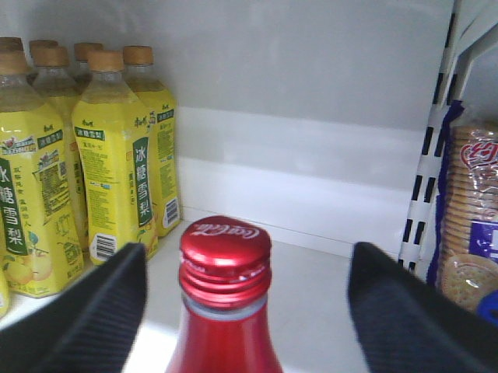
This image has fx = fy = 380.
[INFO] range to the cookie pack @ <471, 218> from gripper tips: 253 mm
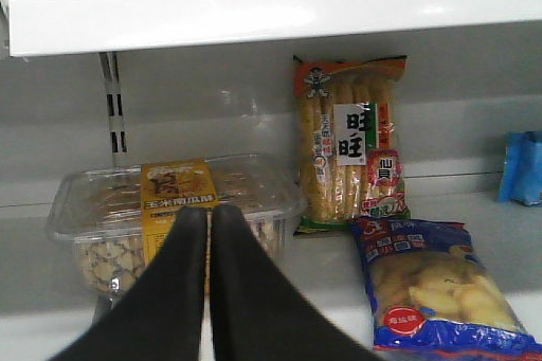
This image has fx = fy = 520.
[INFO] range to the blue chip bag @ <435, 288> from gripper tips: 386 mm
